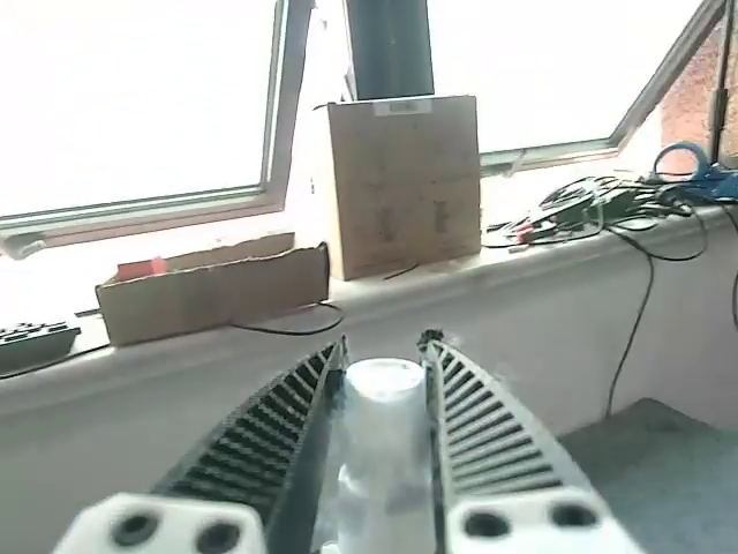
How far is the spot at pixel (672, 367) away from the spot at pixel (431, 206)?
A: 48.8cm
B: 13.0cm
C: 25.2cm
A
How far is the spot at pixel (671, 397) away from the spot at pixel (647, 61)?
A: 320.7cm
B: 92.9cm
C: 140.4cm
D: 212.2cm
B
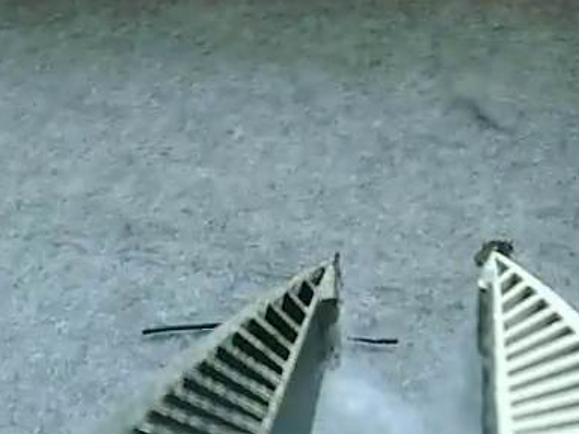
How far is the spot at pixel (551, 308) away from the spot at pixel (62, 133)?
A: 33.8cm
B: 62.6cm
A
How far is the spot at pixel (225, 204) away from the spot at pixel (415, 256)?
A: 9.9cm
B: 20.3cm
A
